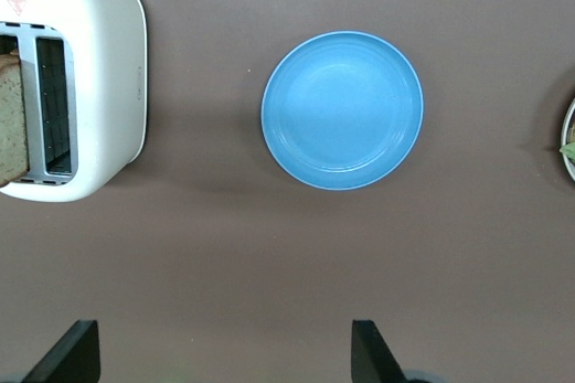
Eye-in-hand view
how far left-right is the blue plate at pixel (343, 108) relative to the hand
A. left by 12.3 cm
B. right by 12.3 cm
B. right by 12.3 cm
How much farther forward along the tool axis is the blue plate than the fingertips?
A. 24.3 cm
B. 62.3 cm
C. 38.9 cm
C. 38.9 cm
Is it an upward or downward move in the gripper's image to point at the blue plate?
A. down
B. up
B. up
